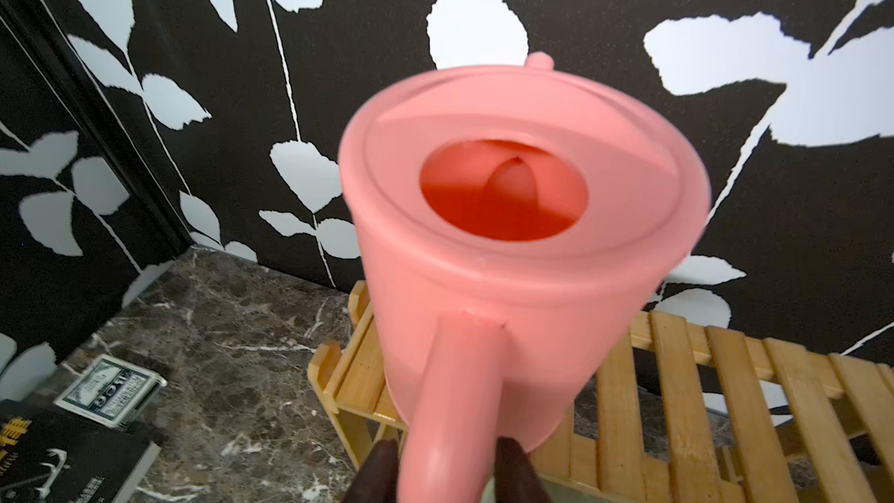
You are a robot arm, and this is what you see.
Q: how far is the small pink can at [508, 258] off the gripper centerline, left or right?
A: Right: 1.3 centimetres.
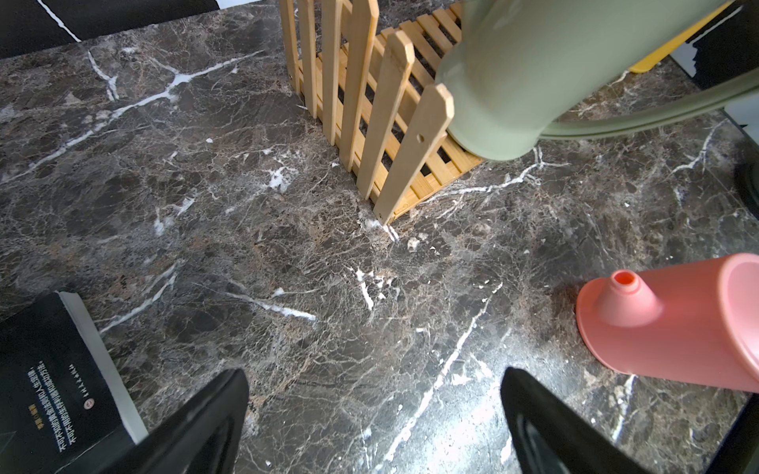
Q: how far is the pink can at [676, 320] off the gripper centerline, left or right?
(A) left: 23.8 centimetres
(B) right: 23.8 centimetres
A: (B) right: 23.8 centimetres
